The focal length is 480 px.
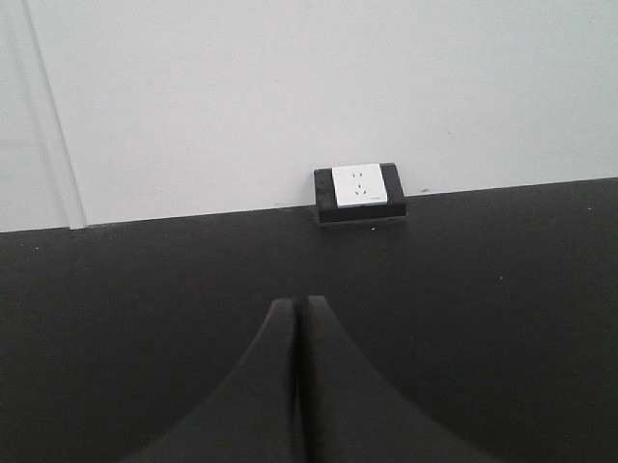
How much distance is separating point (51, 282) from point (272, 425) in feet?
2.299

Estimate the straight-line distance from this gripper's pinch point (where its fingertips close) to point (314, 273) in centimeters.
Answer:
51.8

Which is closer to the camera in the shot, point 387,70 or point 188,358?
point 188,358

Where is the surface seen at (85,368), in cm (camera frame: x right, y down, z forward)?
(-21.8, 16.3, 49.0)

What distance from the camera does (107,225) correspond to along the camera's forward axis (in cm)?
85.2

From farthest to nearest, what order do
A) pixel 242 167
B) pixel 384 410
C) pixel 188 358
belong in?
pixel 242 167, pixel 188 358, pixel 384 410

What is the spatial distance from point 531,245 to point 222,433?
0.681 metres

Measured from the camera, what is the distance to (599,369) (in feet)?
1.403

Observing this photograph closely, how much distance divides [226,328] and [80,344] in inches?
6.33

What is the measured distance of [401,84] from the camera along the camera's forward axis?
2.609 ft

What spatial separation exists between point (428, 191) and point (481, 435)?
54.8 cm

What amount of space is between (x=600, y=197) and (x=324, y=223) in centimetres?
46.0

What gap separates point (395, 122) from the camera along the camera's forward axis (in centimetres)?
82.0

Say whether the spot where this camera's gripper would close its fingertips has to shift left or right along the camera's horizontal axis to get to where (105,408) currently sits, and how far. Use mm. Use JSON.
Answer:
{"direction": "left", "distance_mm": 175}

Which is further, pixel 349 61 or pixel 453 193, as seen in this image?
pixel 453 193

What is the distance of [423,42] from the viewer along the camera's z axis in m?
0.770

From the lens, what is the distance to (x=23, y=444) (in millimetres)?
403

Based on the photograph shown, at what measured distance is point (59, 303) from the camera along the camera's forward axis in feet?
2.022

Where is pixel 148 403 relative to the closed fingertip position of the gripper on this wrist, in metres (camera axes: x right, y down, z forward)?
(-0.137, 0.148, 0.317)

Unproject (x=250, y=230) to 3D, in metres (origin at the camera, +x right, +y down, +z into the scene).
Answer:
(-0.078, 0.033, 0.785)

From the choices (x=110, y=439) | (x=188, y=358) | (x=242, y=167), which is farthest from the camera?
(x=242, y=167)

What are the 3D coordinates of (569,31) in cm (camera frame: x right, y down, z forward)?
(43.9, -28.9, 77.1)

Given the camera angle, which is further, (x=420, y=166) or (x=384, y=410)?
(x=420, y=166)

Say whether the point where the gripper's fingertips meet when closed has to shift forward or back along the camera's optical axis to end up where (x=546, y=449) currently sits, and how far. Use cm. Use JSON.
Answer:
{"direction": "forward", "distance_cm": 23.6}

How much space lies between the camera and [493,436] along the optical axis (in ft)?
1.221

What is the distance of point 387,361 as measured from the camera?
0.462 m

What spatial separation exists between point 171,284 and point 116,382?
0.612ft
